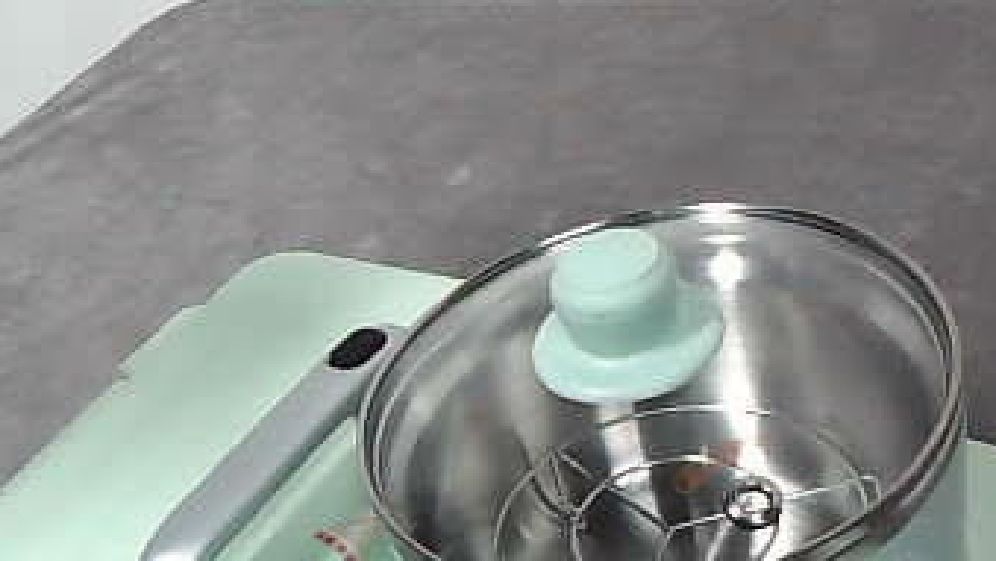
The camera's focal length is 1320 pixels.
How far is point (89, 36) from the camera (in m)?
1.25
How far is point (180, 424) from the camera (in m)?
0.51
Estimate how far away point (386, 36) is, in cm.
93.1
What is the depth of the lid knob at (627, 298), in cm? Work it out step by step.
True span ≈ 4.2 cm
Opposite edges: (627, 230), (627, 400)
Apparent span = 400 - 230 = 170 px
Distance from the camera = focal length * true span / apparent span = 1320 * 4.2 / 170 = 32.6 cm
